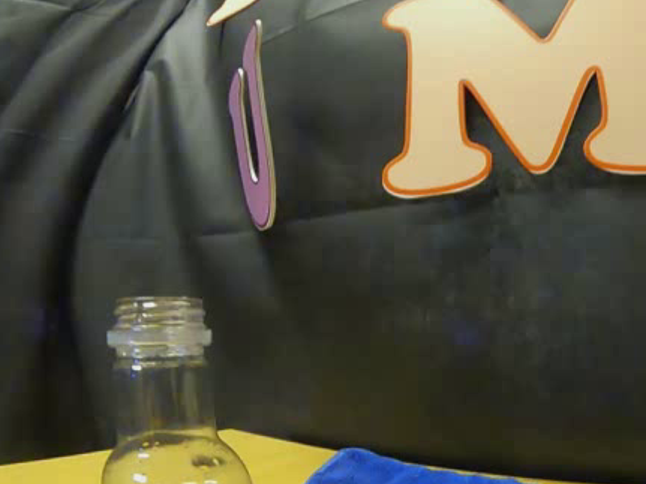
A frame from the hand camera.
Measured from the camera, the point at 349,451 is 443 millimetres away.
The z-distance from the camera to the point at 282,327 is 679 millimetres.
In this image, the depth of the point at 246,382 is roughly 737 millimetres.
